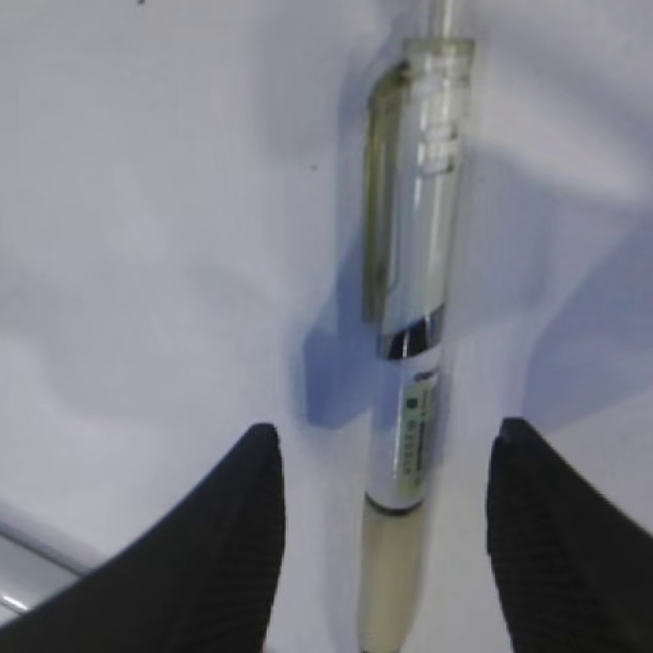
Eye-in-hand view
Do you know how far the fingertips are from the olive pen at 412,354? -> Approximately 1.8 cm
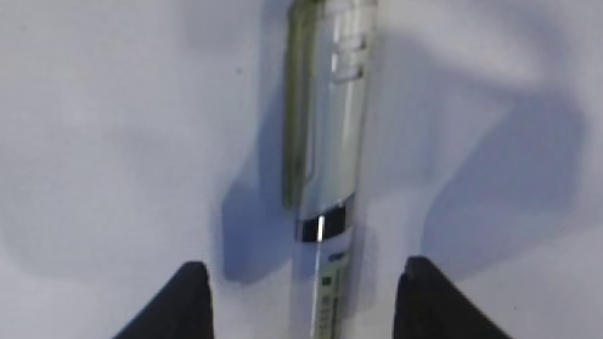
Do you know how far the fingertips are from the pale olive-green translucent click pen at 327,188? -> Approximately 2.0 cm
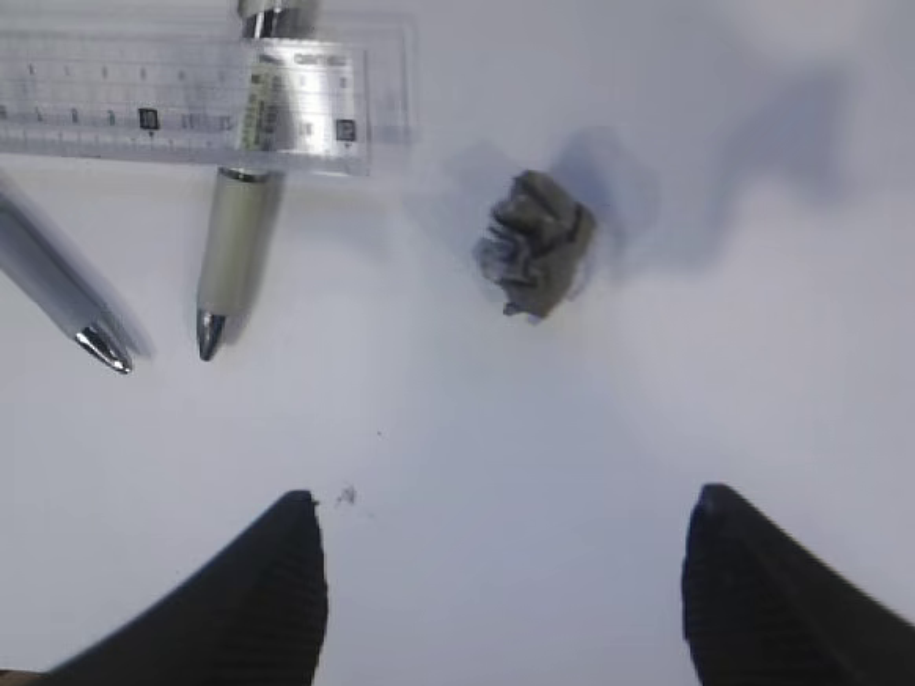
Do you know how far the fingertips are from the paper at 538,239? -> Approximately 7.0 cm
